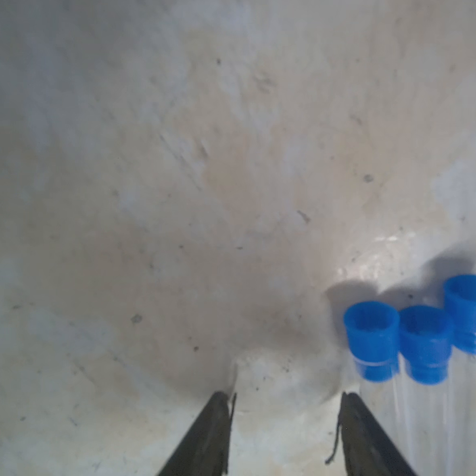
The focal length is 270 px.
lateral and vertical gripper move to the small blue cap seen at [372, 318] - right by 1.1 in, up by 1.4 in
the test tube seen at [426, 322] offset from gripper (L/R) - right by 1.7 in
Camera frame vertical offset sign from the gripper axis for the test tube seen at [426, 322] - up
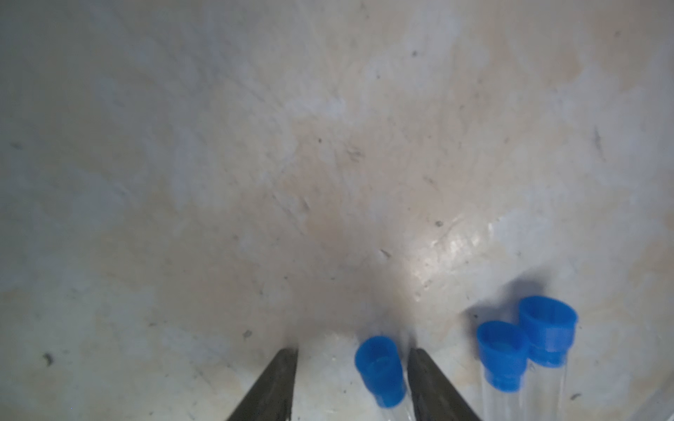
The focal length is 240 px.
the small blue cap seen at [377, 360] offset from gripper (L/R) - right by 0.4 in
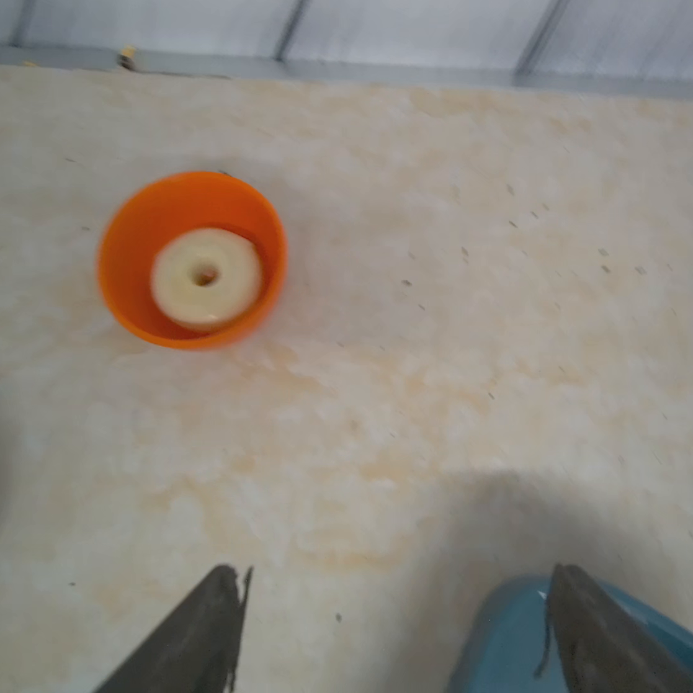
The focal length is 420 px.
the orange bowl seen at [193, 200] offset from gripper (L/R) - left by 4.8 in
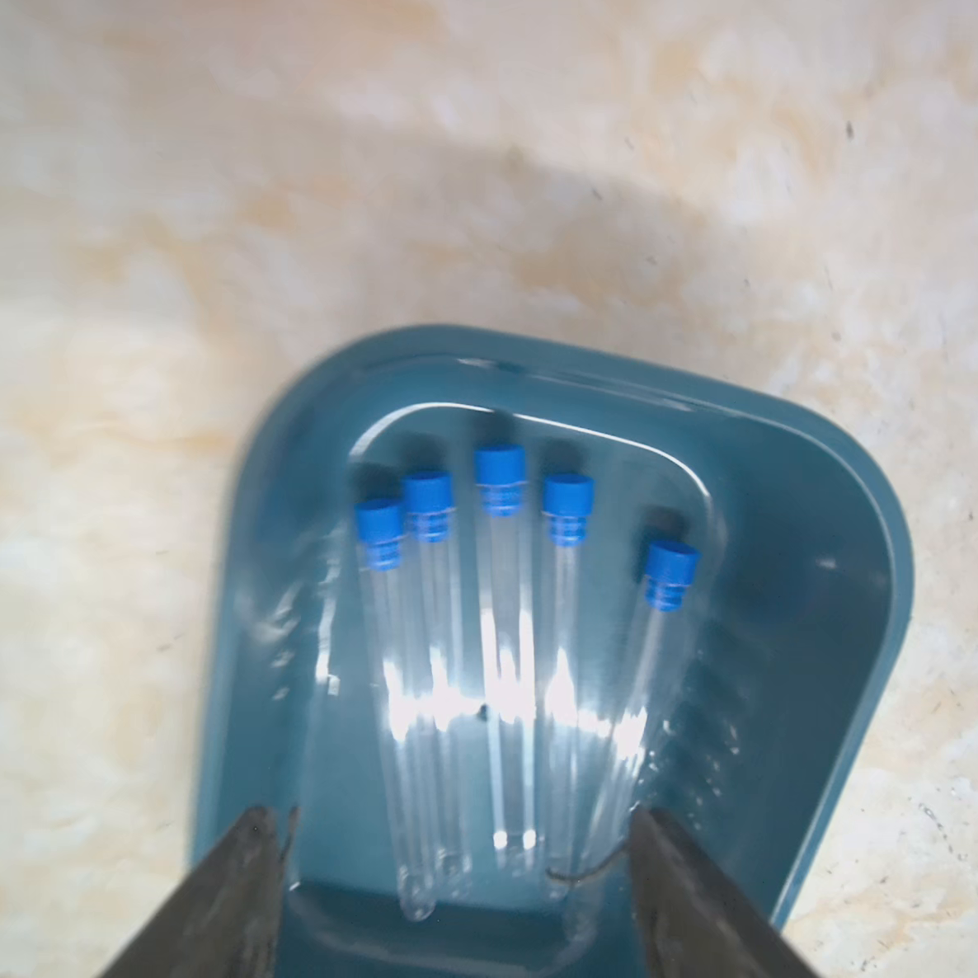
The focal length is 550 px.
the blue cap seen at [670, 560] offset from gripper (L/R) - right by 3.0 in
